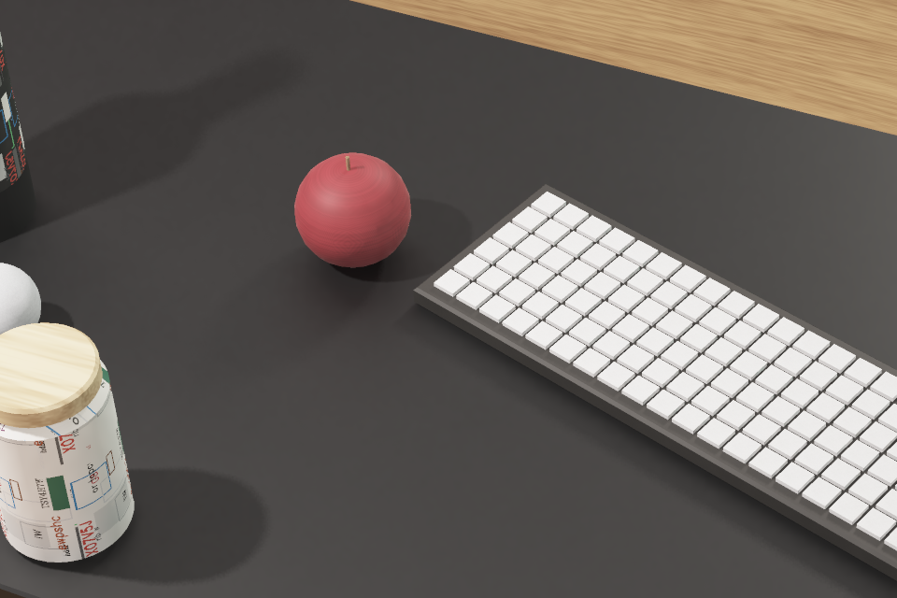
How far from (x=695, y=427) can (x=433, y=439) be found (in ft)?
0.519

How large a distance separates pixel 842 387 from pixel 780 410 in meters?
0.042

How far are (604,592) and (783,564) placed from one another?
10.4 centimetres

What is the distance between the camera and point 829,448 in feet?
5.054

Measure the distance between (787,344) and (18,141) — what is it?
51.4 centimetres

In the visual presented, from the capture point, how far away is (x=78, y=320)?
1679 mm

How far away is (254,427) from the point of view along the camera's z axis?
160.1 cm

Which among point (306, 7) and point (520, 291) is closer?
point (520, 291)

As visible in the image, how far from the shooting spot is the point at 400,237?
5.505ft

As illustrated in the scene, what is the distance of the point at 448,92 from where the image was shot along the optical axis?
71.86 inches

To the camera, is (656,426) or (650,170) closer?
(656,426)

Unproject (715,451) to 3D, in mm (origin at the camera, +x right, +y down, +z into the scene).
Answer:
(157, 90, 1548)

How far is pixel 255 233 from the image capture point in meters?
1.730

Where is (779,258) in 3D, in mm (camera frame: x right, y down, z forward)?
(212, -26, 1686)

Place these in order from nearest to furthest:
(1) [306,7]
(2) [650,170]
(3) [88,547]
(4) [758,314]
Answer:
(3) [88,547], (4) [758,314], (2) [650,170], (1) [306,7]

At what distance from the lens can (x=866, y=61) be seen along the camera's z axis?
10.556 feet

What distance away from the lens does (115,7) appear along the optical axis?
1918 mm

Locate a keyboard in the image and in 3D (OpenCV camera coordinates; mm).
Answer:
(688, 364), at (146, 40, 1601)
